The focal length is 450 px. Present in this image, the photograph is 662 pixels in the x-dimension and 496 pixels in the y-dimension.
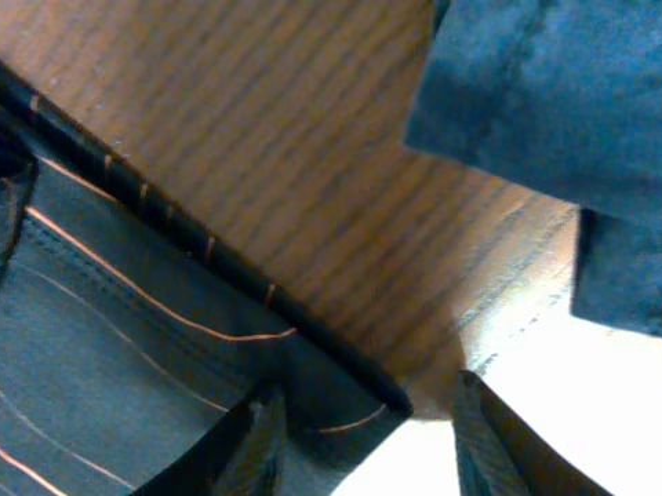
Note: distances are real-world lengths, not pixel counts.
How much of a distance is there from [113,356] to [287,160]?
2.34 inches

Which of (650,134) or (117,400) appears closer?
(650,134)

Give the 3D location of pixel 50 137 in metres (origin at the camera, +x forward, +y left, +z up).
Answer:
(0.096, 0.057, 0.023)

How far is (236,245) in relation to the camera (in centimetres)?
9.5

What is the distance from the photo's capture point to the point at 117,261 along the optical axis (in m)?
0.098

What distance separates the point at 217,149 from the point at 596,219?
0.069m

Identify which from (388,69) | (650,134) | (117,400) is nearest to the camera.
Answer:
(650,134)

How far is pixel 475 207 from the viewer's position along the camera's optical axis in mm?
87

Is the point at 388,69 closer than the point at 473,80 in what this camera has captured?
No

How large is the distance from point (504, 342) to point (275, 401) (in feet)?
0.159

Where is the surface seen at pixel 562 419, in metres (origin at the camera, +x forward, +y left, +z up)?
(0.094, -0.051, -0.038)

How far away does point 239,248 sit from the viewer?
3.75 inches

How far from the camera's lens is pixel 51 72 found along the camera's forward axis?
0.092 meters

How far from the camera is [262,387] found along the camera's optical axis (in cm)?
8.7

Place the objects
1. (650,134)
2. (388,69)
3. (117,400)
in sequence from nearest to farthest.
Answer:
(650,134), (388,69), (117,400)

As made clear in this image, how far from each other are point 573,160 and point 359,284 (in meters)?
0.051

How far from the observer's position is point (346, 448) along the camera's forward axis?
0.330 feet

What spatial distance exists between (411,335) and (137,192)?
6.5 cm

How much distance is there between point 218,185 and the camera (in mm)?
93

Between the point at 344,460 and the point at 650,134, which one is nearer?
the point at 650,134

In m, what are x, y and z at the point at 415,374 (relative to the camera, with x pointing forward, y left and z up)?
(0.096, -0.019, -0.027)

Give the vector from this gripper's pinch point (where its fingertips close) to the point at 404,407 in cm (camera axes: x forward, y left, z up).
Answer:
(0.3, -0.9, -0.1)

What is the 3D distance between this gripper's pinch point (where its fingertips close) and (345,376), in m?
0.008

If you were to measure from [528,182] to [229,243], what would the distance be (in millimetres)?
62

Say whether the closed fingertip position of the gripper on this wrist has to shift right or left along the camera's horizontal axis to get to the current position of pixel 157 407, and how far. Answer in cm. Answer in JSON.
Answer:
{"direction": "left", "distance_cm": 4.6}

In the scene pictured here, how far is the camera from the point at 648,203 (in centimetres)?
5.1
